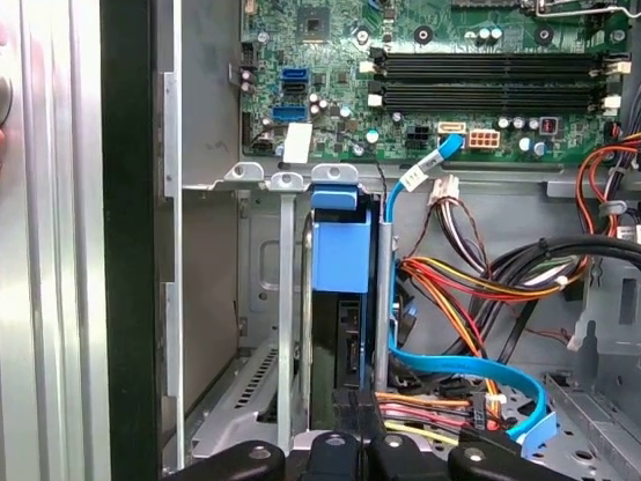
In terms of depth, which comes first from the camera: point [611, 102] or point [138, 428]?
Point [138, 428]
Tell me how far it is between point [486, 176] and point [170, 437].
24.2 centimetres
What is the direct line distance between point [222, 59] and point [138, 428]?
20.9 centimetres
Does point [222, 59] or point [243, 466] sit farther from the camera?
Point [222, 59]
Can you tell me which is farther away, point [170, 437] or point [531, 69]?
Point [531, 69]
Could you estimate how far point [486, 176] is from the camera?
30.3 centimetres
Could you tell me how far apart point [531, 69] and point [611, 102] really are?
4.9 centimetres
